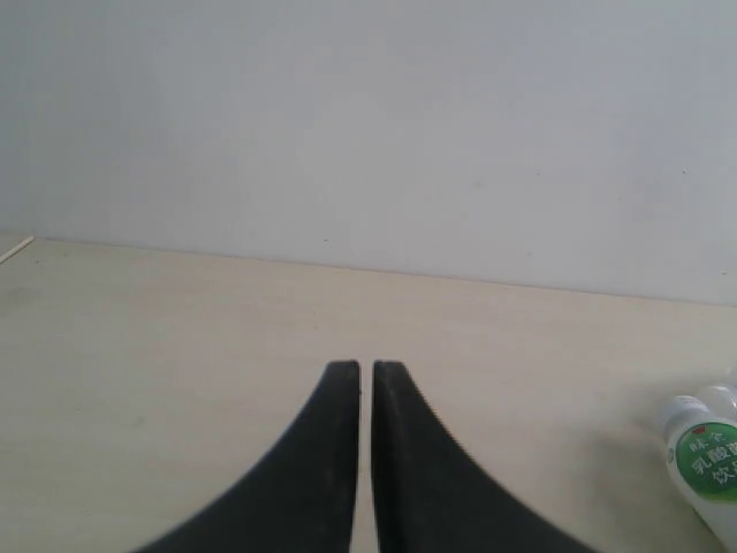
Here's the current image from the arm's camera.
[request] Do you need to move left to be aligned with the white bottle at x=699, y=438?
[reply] No
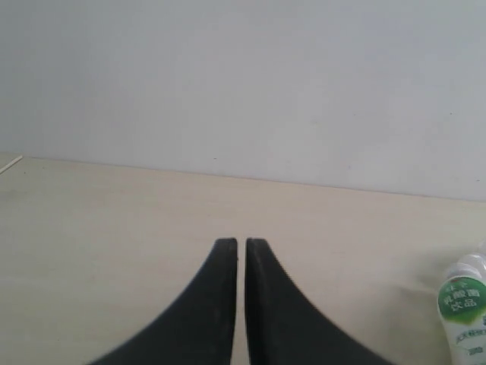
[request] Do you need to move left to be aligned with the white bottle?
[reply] No
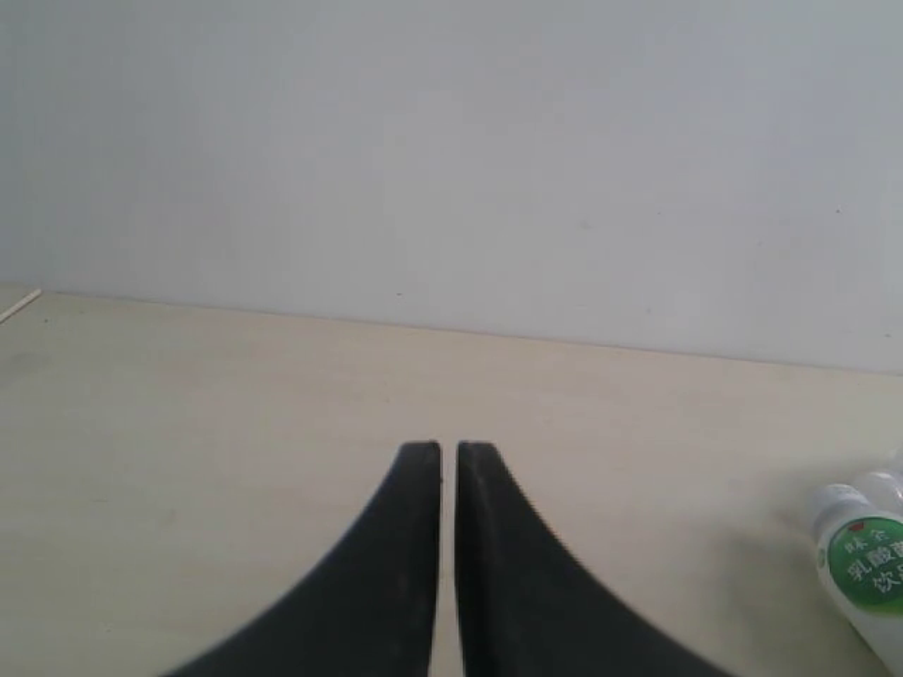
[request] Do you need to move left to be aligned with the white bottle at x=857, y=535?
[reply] No
